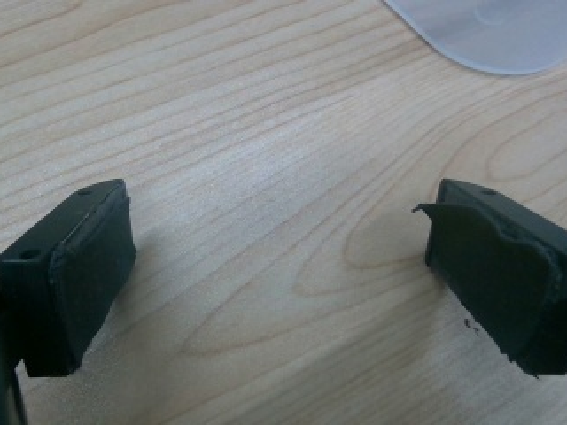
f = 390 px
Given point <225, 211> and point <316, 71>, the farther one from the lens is point <316, 71>.
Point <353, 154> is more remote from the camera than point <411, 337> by 21 millimetres.
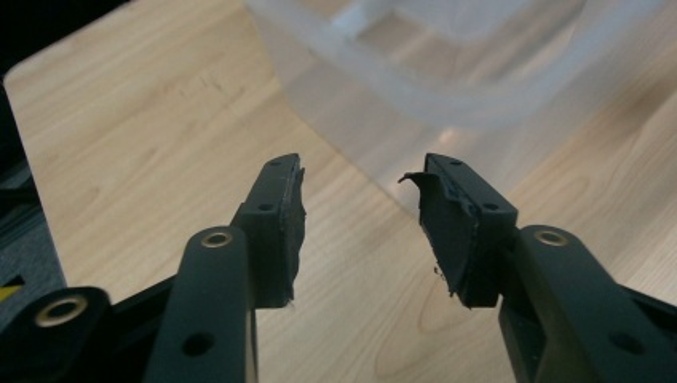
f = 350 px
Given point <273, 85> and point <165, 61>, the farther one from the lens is point <165, 61>.
